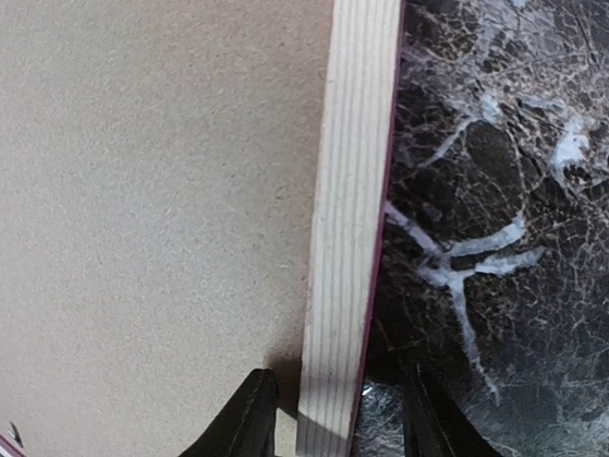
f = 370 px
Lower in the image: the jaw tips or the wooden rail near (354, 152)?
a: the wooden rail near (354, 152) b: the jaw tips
b
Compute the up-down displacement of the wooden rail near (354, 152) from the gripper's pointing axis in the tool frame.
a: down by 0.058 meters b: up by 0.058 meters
b
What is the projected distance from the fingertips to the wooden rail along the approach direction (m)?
0.023 meters
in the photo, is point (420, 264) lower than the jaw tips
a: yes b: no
b
